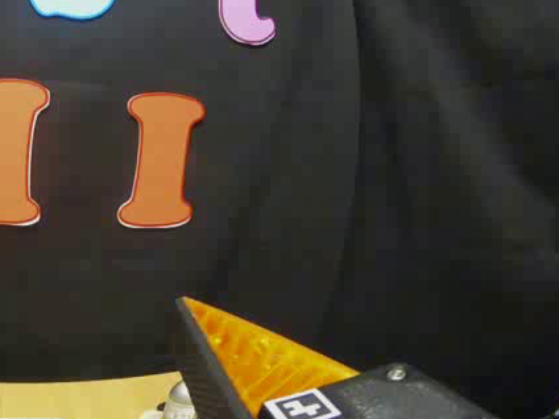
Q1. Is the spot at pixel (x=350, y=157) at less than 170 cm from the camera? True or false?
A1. True.

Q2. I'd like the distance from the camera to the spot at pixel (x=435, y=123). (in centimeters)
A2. 92.9 cm.

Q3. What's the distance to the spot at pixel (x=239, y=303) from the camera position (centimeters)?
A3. 94.8 cm.

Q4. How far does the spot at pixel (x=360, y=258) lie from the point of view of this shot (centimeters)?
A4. 105.7 cm.

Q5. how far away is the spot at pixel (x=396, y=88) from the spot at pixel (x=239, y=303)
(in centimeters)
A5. 65.1 cm.

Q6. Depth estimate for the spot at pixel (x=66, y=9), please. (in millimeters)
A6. 639 mm.

